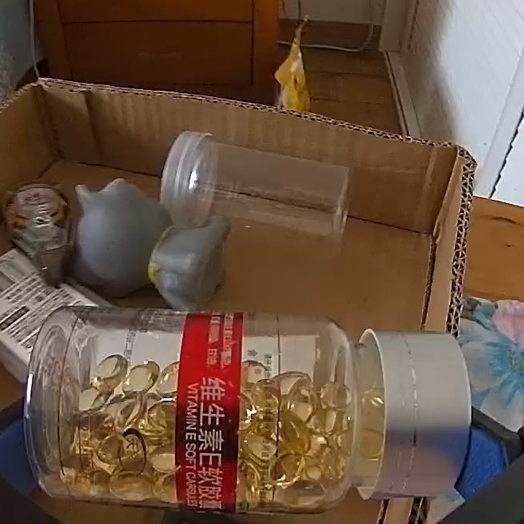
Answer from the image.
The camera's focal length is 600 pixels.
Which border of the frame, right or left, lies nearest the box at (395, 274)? right
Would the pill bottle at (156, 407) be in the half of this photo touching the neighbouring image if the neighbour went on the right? no
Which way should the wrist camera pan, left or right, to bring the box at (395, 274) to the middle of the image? right
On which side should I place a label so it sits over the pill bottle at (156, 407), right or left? left
